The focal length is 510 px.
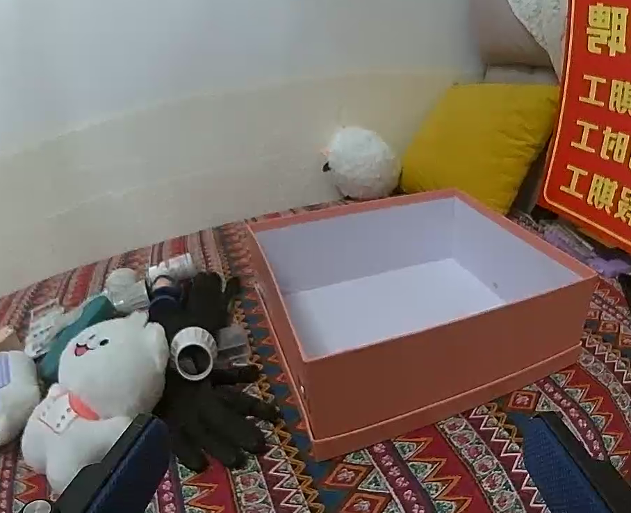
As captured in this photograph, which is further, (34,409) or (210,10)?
(210,10)

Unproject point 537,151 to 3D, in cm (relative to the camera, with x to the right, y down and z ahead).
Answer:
(46.1, -23.1, 79.5)

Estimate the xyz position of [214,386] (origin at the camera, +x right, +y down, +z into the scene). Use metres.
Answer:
(-0.114, 0.142, 0.451)

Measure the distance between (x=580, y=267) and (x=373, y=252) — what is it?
0.323 metres

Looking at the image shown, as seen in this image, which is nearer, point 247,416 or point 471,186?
point 247,416

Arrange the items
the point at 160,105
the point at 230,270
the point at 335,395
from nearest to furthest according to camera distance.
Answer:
1. the point at 335,395
2. the point at 230,270
3. the point at 160,105

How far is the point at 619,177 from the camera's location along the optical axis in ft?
1.983

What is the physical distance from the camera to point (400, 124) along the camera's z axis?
41.82 inches

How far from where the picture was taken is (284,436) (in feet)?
1.357

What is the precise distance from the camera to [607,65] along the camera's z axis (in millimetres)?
583

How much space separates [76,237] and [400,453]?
87.0cm

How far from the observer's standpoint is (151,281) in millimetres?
690

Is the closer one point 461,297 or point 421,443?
point 421,443

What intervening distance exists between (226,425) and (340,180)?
0.689m

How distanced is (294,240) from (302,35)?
1.929ft

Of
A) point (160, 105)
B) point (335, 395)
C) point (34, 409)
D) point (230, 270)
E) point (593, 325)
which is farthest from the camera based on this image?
point (160, 105)

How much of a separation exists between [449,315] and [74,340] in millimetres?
483

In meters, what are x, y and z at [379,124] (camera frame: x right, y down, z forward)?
(0.157, -0.337, 1.044)

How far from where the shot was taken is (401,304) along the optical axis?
23.53 inches

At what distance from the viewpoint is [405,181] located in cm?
100.3

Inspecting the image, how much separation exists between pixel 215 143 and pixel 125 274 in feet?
1.344

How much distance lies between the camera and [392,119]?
1.051 meters

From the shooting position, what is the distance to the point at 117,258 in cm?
87.0
